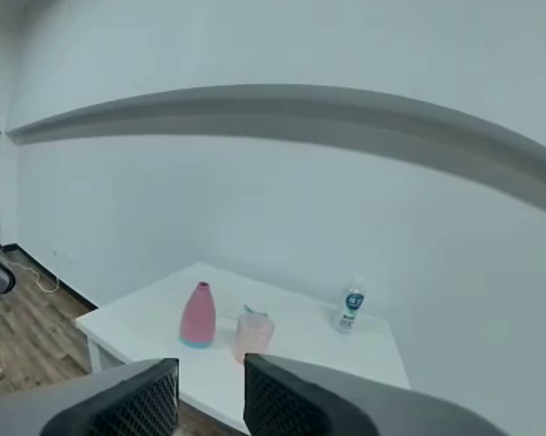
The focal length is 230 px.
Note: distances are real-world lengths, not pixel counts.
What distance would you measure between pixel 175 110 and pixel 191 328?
3.458 feet

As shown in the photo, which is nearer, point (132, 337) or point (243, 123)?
point (132, 337)

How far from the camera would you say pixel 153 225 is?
1.137 meters

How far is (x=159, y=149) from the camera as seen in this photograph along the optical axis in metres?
1.102

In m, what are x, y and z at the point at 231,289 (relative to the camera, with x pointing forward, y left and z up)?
(0.797, 0.142, -0.258)

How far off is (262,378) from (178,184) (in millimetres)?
1119

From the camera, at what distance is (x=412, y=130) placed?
81.9cm

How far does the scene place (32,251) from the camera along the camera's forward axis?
1689mm

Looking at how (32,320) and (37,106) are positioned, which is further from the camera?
(37,106)

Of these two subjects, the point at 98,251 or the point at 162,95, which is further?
the point at 98,251

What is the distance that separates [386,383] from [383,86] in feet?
2.690

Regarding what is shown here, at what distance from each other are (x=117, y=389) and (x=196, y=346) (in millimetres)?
484

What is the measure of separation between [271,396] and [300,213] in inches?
34.01

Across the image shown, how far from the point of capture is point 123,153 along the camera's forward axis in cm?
117.9

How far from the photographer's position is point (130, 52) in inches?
36.76

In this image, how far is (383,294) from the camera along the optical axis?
861 mm

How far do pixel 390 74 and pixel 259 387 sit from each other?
0.882 metres

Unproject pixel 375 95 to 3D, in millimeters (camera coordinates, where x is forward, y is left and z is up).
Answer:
(725, -342, 392)

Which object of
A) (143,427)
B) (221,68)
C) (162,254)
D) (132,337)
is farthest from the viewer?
(162,254)

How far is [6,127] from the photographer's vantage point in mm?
1502

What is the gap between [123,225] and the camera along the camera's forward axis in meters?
1.210

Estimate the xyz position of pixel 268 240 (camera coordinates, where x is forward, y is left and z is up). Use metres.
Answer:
(0.969, 0.018, -0.095)

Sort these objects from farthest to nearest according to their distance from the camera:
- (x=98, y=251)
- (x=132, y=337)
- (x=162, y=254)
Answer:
(x=98, y=251), (x=162, y=254), (x=132, y=337)
